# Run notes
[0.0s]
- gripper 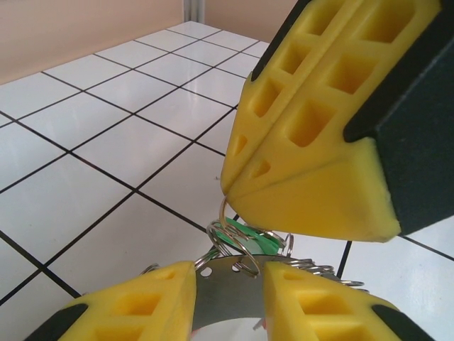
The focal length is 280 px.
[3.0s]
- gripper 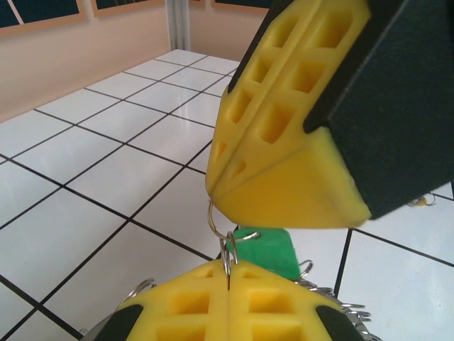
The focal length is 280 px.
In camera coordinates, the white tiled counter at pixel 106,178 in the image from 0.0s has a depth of 0.289 m.
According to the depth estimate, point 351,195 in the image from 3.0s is 0.064 m from the camera.
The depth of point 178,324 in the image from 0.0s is 0.069 m.
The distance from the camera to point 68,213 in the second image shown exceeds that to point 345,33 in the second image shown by 0.223 m.
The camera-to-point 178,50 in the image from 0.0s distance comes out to 0.553 m.
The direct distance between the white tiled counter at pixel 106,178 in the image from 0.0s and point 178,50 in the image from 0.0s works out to 0.363 m.
